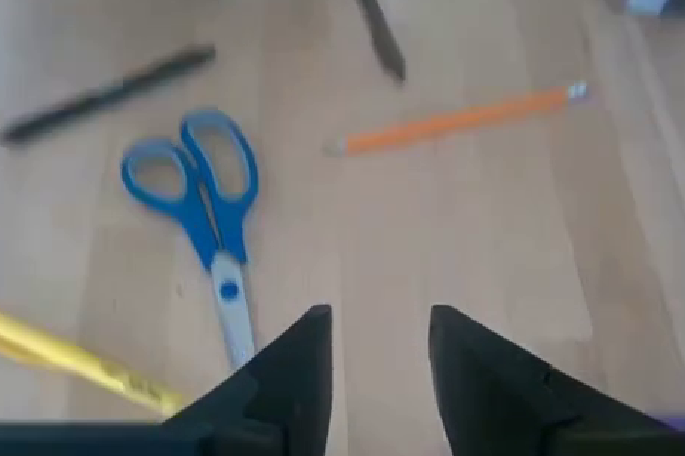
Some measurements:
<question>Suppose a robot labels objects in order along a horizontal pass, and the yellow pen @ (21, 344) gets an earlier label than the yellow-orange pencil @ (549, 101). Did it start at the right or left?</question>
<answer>left</answer>
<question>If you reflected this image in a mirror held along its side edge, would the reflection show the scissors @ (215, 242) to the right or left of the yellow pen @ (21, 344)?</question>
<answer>left</answer>
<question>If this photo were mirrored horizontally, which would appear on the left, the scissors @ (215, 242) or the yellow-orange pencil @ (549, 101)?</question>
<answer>the yellow-orange pencil</answer>
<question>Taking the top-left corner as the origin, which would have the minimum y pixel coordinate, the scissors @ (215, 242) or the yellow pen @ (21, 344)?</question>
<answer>the scissors</answer>
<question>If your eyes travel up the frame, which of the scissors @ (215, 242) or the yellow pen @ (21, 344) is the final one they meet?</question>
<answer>the scissors</answer>
